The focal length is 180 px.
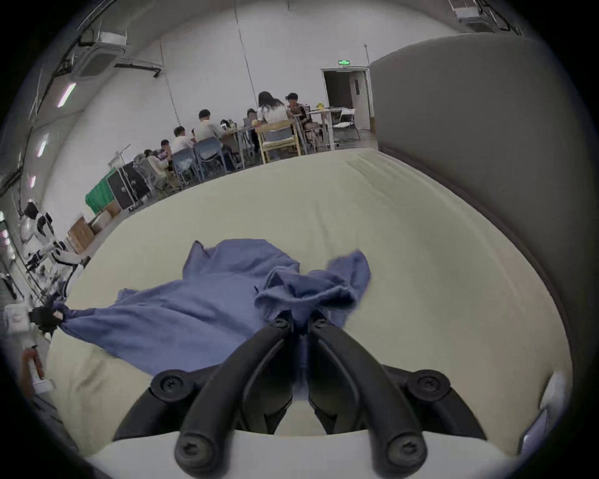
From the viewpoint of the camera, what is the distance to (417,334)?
0.590ft

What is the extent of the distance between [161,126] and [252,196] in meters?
6.598

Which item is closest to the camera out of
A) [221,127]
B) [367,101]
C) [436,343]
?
[436,343]

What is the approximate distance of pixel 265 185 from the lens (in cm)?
67.7

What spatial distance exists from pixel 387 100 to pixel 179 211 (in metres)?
1.097

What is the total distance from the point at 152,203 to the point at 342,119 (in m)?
5.050

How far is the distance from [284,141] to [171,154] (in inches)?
79.95

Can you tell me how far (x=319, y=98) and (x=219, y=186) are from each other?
5303 mm

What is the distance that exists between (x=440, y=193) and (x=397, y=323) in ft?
1.430

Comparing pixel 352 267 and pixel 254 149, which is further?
pixel 254 149

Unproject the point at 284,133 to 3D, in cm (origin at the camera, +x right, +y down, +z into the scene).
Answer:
(-20.4, -148.7, 219.4)

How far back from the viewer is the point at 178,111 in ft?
12.391

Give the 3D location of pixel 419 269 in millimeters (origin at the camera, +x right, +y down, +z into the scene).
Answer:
(203, 51, 253)

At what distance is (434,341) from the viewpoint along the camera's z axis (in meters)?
0.163

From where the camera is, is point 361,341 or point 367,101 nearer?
point 361,341

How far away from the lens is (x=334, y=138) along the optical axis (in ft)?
12.307

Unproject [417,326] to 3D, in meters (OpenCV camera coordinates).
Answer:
(0.160, 0.117, 0.187)

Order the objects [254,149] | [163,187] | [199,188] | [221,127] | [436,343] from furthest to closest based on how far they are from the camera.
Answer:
[254,149]
[163,187]
[221,127]
[199,188]
[436,343]

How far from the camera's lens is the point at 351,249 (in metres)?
0.324

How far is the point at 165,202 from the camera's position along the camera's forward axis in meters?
0.927

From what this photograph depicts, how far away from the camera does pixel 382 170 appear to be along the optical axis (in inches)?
23.10

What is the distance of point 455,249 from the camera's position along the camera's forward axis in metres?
0.260

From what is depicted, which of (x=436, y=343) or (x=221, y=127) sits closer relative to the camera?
(x=436, y=343)
